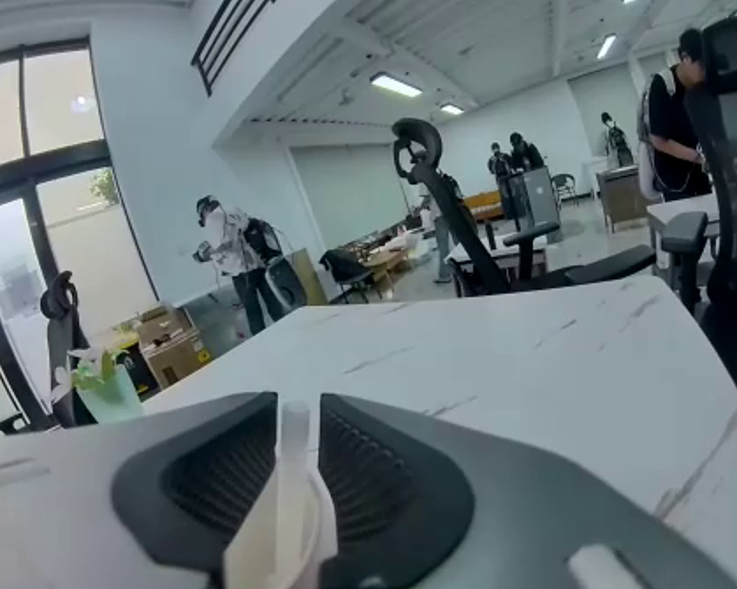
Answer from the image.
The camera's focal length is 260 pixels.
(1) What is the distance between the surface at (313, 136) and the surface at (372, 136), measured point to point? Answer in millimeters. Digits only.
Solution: 1442
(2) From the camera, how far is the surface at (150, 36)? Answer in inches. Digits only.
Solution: 62.9
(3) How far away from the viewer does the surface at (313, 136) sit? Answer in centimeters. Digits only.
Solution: 363.2
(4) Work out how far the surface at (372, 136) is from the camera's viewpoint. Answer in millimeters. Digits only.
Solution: 4597
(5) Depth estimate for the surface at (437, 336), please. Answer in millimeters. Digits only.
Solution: 365
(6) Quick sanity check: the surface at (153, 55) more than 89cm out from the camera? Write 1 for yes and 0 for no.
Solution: 1
